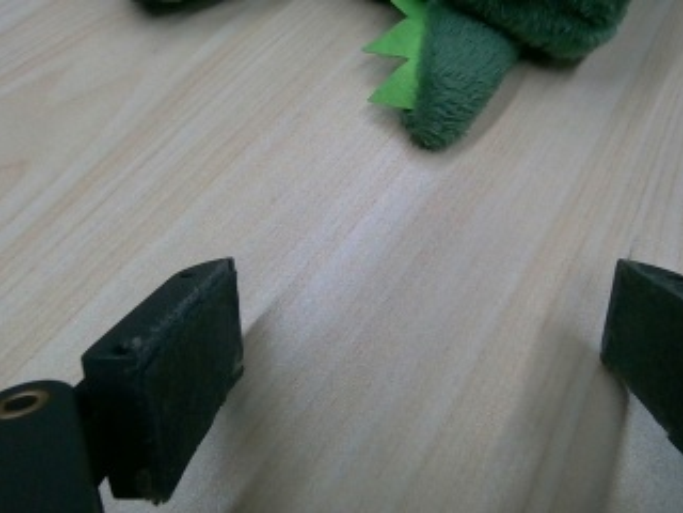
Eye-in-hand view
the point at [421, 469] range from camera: 0.09 meters
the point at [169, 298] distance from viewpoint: 0.07 meters
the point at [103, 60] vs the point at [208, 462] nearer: the point at [208, 462]
